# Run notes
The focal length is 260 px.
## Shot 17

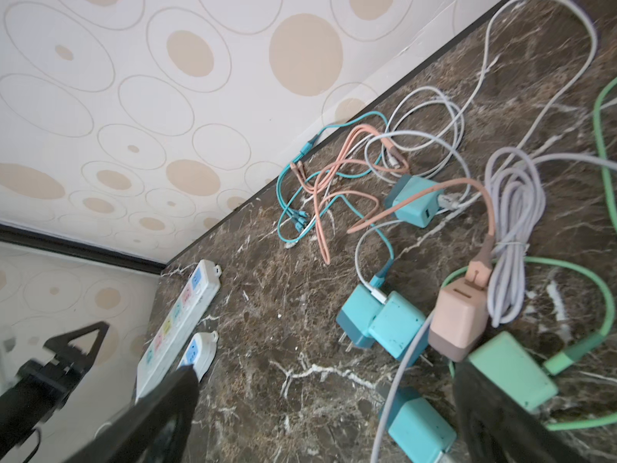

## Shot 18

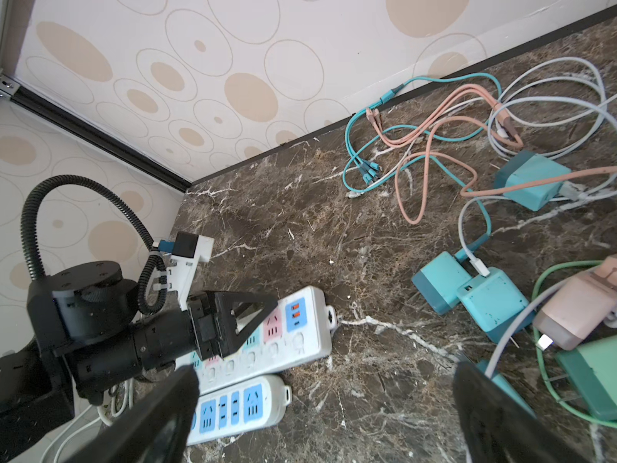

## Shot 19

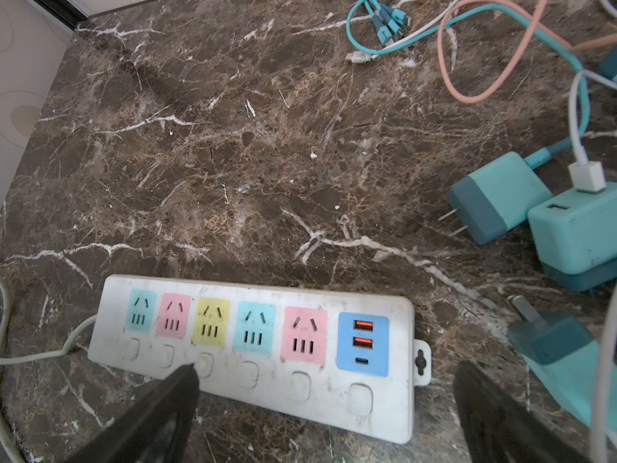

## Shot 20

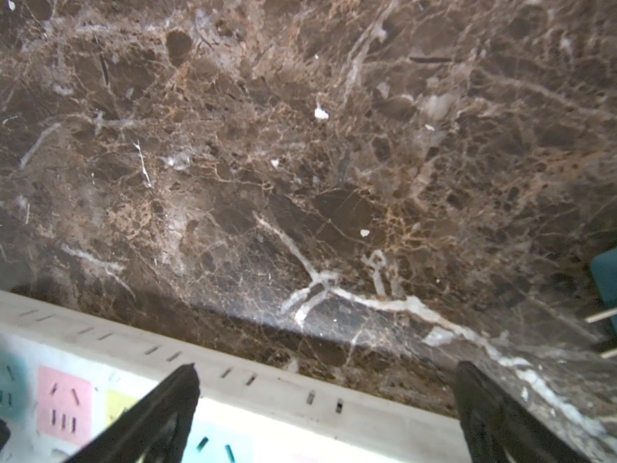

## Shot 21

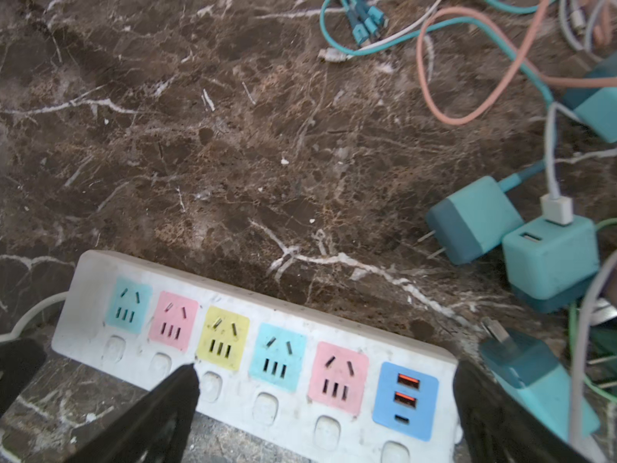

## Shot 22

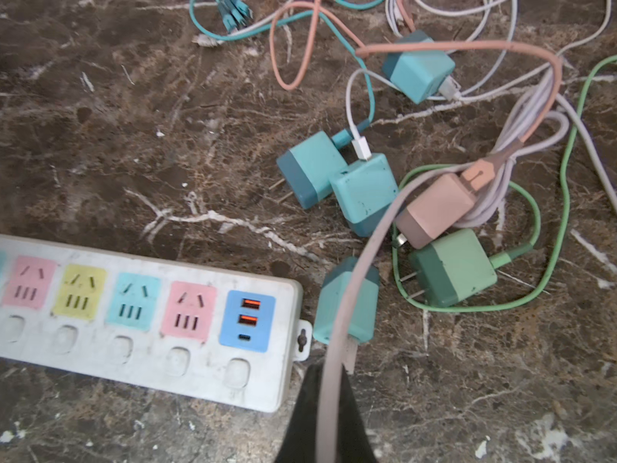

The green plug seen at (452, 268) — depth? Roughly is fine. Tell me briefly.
Estimated at 17 cm.
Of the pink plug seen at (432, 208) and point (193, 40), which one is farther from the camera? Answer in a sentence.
It's point (193, 40).
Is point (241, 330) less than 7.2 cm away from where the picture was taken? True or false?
false
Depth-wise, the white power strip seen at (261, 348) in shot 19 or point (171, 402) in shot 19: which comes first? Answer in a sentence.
Point (171, 402) in shot 19 is nearer the lens.
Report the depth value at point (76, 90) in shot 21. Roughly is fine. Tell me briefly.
Approximately 31 cm.
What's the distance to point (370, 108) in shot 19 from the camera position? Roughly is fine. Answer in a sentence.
It's about 24 cm away.
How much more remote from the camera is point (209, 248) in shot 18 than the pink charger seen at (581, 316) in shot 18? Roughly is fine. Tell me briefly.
Looks like 19 cm.
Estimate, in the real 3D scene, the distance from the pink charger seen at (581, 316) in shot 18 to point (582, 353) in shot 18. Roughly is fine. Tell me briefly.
3 cm or so.
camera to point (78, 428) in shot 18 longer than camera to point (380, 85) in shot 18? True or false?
true
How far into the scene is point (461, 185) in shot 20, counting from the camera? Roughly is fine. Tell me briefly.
About 11 cm.
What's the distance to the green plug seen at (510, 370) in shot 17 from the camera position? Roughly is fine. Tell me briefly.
About 16 cm.
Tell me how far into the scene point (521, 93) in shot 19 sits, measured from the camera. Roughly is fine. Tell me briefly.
About 19 cm.
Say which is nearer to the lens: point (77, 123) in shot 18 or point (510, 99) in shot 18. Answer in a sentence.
It's point (510, 99) in shot 18.
